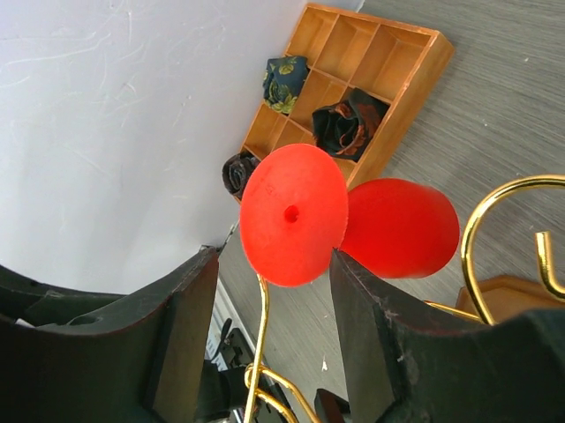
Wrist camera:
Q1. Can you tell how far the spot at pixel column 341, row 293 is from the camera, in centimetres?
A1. 12.2

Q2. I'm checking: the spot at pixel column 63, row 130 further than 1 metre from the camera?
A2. No.

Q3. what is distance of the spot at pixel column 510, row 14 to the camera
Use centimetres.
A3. 37.3

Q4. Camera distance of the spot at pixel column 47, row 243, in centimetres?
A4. 60.2

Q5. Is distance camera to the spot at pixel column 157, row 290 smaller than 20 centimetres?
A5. Yes.

